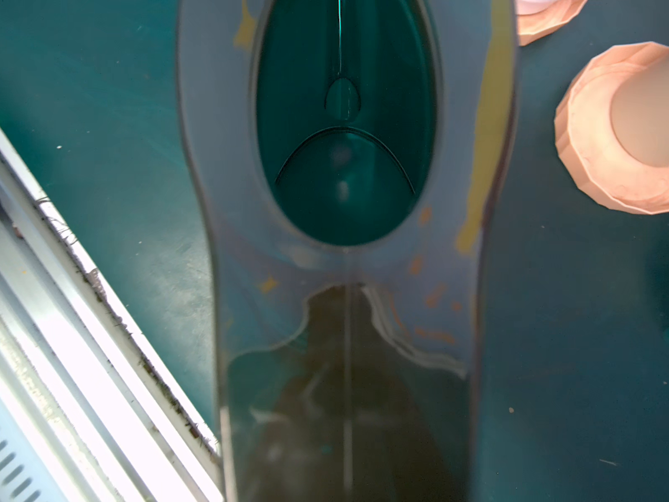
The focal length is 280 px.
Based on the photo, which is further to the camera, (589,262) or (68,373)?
(589,262)

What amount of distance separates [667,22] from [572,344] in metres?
0.317

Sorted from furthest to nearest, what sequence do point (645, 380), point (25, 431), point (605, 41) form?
1. point (605, 41)
2. point (645, 380)
3. point (25, 431)

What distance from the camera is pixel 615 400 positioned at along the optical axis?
0.247 metres

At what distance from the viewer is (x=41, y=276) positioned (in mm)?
234

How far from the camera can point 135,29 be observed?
245 millimetres

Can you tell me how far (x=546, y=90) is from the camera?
263mm

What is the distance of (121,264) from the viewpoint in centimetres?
23.6

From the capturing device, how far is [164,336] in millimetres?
235

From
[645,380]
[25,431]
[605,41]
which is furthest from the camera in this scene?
[605,41]

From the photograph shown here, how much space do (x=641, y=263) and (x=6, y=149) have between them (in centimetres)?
56.4

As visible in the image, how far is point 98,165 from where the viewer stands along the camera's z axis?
238 mm

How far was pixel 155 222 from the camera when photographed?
0.238 meters

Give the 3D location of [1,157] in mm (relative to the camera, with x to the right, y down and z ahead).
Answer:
(-281, -74, 235)

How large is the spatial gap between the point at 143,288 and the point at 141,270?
1.4cm

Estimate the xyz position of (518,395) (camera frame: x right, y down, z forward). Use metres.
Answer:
(0.157, 0.114, 0.244)

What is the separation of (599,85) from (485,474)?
33.6cm

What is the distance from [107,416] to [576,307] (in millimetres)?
404

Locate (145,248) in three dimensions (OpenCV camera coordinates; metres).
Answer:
(-0.159, -0.002, 0.237)

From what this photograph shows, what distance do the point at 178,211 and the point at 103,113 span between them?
0.345 ft

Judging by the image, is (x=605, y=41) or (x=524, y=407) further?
(x=605, y=41)

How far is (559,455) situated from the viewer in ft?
0.796
